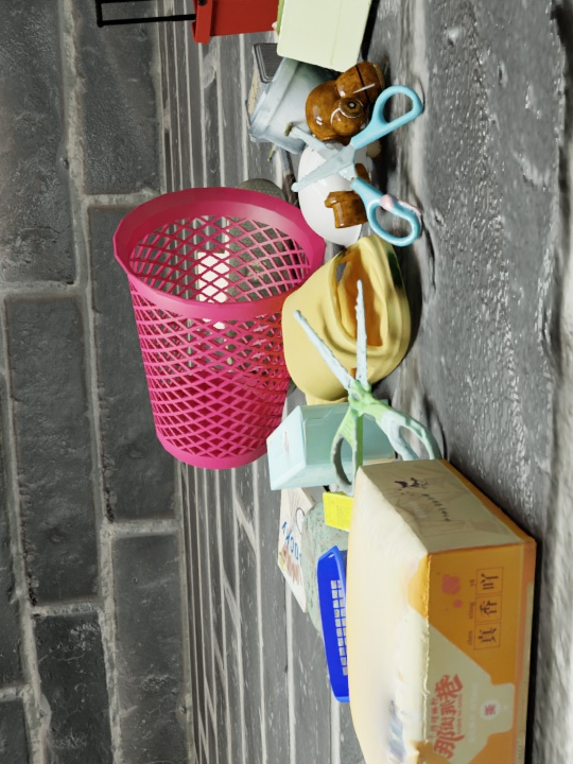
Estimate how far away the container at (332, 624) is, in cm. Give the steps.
Edge pixels: (333, 546), (336, 699)
Physical size across the view ≈ 11.8 cm
Size in pixels = √((336 - 333)² + (699 - 546)²) = 153 px
Focal length ≈ 970 px
Distance from the camera = focal length × physical size / size in pixels = 970 × 11.8 / 153 = 74.8 cm
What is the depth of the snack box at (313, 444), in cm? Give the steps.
Edge pixels: (266, 460), (393, 449)
Physical size across the view ≈ 10.8 cm
Size in pixels = √((393 - 266)² + (460 - 449)²) = 127 px
Distance from the camera = focal length × physical size / size in pixels = 970 × 10.8 / 127 = 82.5 cm
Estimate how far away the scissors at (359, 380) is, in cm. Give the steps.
Edge pixels: (360, 281), (428, 458)
Physical size across the view ≈ 13.4 cm
Size in pixels = √((428 - 360)² + (458 - 281)²) = 190 px
Distance from the camera = focal length × physical size / size in pixels = 970 × 13.4 / 190 = 68.4 cm
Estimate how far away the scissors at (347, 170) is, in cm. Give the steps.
Edge pixels: (396, 84), (395, 245)
Physical size across the view ≈ 11.3 cm
Size in pixels = √((396 - 395)² + (245 - 84)²) = 161 px
Distance from the camera = focal length × physical size / size in pixels = 970 × 11.3 / 161 = 68.1 cm
